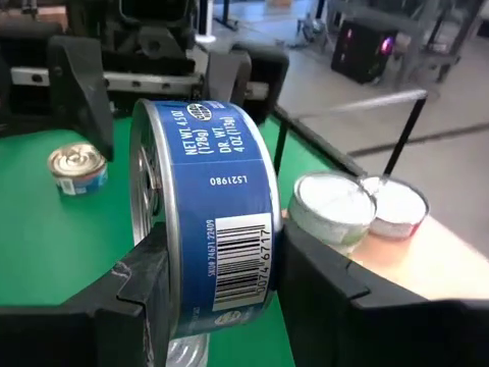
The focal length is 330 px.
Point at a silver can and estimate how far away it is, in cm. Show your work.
Location: (332, 208)
Edge pixels: (296, 183), (368, 229)
Apparent size = sqrt((368 - 296)^2 + (229 - 183)^2) = 85 px
Physical size: about 8.3 cm
Distance = focal length * physical size / apparent size = 330 * 8.3 / 85 = 32.2 cm
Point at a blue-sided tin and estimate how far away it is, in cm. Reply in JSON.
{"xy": [203, 179], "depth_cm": 8.8}
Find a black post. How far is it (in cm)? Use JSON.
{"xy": [420, 102], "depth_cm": 40.1}
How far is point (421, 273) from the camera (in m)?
0.35
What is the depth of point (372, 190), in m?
0.41
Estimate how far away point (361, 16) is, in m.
3.21
